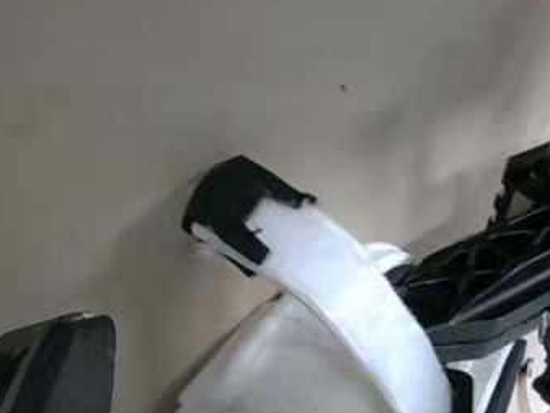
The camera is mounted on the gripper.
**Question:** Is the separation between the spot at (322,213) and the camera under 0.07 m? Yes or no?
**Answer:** no

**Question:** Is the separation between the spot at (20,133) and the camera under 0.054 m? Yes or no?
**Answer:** no

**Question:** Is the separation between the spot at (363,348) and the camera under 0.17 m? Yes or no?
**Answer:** yes

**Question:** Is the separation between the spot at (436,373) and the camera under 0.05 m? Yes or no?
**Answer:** no

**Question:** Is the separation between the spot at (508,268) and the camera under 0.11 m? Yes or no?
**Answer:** no

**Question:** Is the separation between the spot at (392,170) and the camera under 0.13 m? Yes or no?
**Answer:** no

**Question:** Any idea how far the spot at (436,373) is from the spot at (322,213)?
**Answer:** Just about 0.037 m.

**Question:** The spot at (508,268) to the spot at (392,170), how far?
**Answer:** roughly 0.055 m

